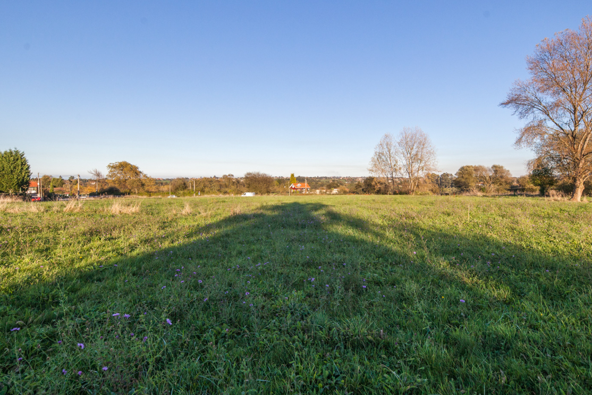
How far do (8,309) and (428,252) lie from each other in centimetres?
670

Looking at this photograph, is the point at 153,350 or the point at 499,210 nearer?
the point at 153,350

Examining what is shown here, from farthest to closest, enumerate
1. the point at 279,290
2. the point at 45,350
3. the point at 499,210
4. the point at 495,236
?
the point at 499,210 → the point at 495,236 → the point at 279,290 → the point at 45,350

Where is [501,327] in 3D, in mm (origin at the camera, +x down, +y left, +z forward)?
(1360, -2209, 2908)

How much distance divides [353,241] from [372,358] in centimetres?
477

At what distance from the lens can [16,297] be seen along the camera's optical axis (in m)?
4.26

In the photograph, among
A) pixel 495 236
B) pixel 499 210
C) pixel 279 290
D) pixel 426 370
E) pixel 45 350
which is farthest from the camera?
pixel 499 210

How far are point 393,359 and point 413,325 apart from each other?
697 millimetres

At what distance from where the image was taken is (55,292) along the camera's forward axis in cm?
442

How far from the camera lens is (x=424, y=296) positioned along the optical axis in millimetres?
3821

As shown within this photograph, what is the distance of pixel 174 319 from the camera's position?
3.63m

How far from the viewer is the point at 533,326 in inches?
119

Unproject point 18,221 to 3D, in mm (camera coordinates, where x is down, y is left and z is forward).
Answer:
(634, 8340, 9569)

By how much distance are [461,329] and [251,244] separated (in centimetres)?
557

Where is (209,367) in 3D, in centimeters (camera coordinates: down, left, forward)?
(150, 74, 277)

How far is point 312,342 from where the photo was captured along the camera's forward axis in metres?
3.02

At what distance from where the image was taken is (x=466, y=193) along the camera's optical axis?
33.0 metres

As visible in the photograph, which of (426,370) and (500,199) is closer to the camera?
(426,370)

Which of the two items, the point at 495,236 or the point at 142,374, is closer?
the point at 142,374

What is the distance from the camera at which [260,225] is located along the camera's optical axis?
35.2ft

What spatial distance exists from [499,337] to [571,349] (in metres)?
0.57

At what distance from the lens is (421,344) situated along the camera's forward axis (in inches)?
109

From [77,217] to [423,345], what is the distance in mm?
12470
